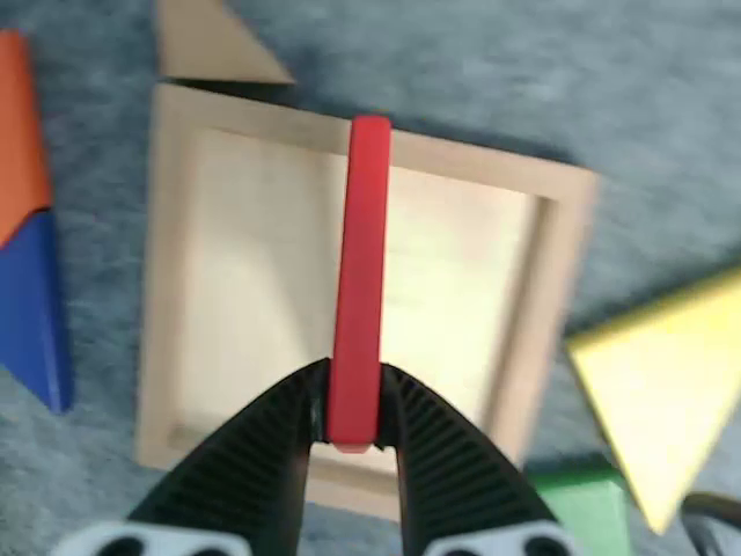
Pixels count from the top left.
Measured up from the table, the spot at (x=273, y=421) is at 0.069 meters.
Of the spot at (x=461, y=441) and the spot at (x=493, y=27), the spot at (x=493, y=27) is lower.
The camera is 0.156 meters above the table.
